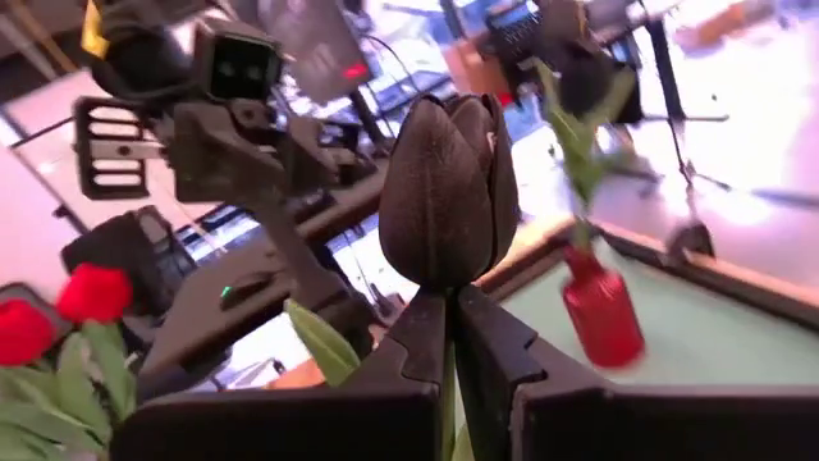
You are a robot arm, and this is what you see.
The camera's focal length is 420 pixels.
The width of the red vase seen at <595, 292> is 5 cm.
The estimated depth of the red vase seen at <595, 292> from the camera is 38 cm.
